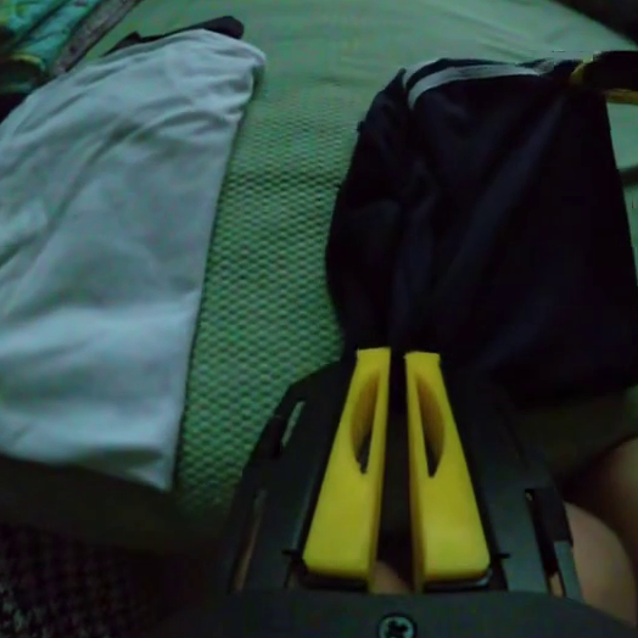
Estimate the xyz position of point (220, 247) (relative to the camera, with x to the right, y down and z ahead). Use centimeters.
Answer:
(-9.1, -6.6, 31.1)

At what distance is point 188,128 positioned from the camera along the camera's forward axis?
0.308m

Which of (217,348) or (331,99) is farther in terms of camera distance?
(331,99)

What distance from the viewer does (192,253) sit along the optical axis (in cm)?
29.9

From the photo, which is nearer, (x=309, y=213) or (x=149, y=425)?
(x=149, y=425)

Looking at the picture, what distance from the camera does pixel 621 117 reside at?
0.473 m

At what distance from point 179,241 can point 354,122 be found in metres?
0.234

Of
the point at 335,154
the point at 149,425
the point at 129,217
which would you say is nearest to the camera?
the point at 149,425

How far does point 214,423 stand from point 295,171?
246 mm

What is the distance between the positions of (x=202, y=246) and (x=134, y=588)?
2.241ft

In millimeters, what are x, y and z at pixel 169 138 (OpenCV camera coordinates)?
(-152, -176, 303)

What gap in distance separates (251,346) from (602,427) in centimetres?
35.1

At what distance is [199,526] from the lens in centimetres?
26.0

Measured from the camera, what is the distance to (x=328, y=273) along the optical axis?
0.979ft

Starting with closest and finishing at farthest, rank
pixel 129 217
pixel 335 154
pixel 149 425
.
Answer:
pixel 149 425, pixel 129 217, pixel 335 154

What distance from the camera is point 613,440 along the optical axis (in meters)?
0.250

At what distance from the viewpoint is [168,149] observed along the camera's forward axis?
0.303 metres

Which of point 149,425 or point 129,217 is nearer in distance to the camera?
point 149,425

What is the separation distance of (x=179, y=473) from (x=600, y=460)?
0.407 m

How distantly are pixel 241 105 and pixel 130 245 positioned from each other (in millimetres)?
186

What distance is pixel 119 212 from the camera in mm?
287

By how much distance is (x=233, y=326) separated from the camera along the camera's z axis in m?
0.290

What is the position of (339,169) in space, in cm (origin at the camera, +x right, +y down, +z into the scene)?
(1.5, -15.3, 33.9)
